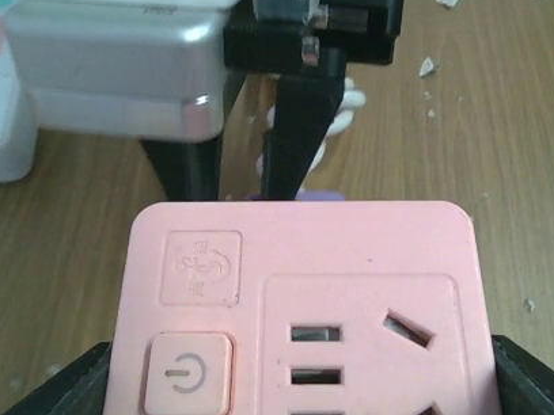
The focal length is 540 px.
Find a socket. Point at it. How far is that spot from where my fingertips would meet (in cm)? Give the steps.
Where the fingertips would meet: pixel (303, 374), depth: about 9.5 cm
Socket: pixel (353, 395), depth: about 7.7 cm
Forward = object depth - fingertip depth = 7.7 - 9.5 = -1.8 cm
Right of the fingertips: about 0.7 cm
Down from the fingertips: about -0.3 cm
Distance = sqrt(forward^2 + right^2 + down^2) = sqrt((-1.8)^2 + 0.7^2 + (-0.3)^2) = 2.0 cm
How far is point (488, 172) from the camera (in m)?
0.27
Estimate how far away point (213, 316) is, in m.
0.08
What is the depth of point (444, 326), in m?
0.08
